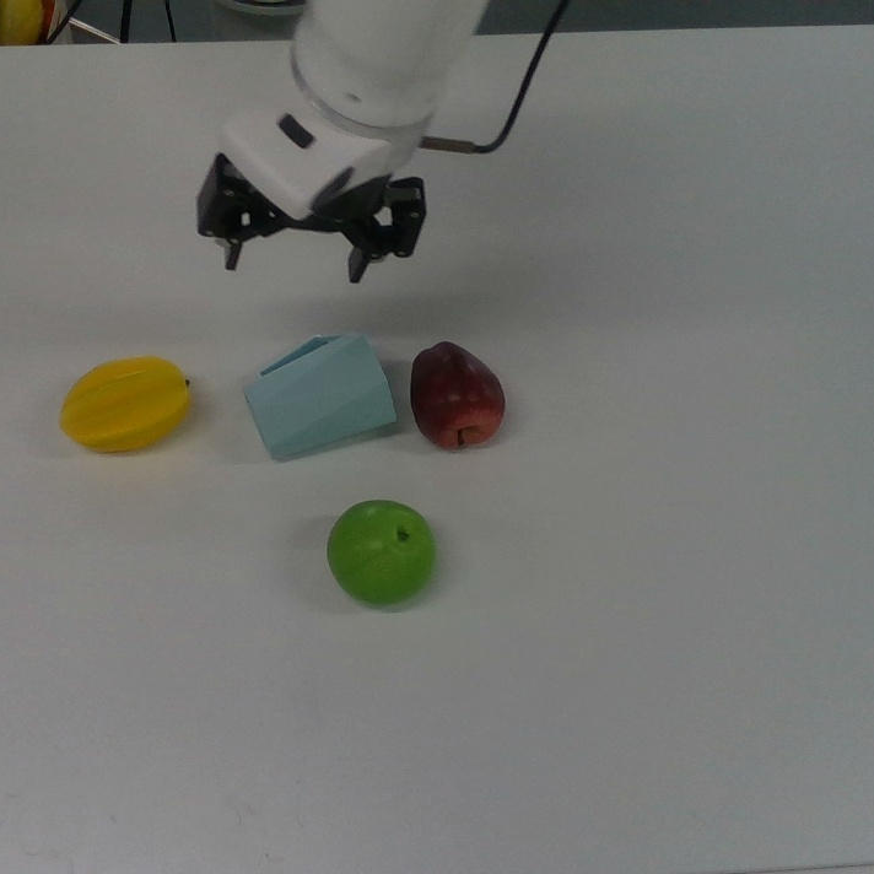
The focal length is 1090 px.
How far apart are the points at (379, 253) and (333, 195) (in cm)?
11.2
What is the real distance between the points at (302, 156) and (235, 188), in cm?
11.2
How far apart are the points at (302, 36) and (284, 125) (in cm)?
4.7
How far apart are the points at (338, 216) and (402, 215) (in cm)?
6.8
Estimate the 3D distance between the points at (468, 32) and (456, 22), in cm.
1.9
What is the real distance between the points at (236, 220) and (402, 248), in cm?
11.7
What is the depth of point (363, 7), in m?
0.525
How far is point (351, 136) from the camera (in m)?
0.599
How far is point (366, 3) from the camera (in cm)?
52.2
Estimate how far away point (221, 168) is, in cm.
69.8
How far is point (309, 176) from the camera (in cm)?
59.5
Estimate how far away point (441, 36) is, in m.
0.539
